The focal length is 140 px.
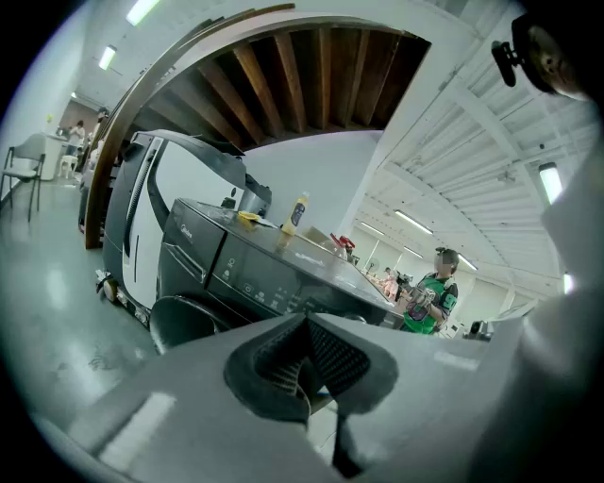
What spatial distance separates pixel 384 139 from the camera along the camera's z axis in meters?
1.346

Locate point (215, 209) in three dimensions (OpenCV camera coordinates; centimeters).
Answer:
(-24.5, -9.1, 35.7)

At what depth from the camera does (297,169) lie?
4.804 ft

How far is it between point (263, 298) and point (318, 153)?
1654mm

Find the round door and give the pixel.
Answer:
(182, 321)

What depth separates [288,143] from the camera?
4.817ft

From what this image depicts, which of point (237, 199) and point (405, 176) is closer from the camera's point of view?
point (237, 199)

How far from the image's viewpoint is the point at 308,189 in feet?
4.799

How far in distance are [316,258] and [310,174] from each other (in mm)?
1336

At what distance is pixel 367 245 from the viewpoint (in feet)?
13.317

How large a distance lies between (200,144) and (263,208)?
86.4cm

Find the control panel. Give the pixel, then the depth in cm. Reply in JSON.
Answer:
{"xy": [260, 278], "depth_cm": 23.3}

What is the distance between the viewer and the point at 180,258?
26.2 centimetres

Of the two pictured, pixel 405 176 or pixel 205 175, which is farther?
pixel 405 176

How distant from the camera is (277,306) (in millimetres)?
230

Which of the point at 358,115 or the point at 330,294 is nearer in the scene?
the point at 330,294

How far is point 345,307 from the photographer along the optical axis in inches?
8.76

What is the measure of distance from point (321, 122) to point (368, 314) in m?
1.744

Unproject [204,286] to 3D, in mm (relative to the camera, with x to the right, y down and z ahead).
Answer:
(-199, 89, 246)
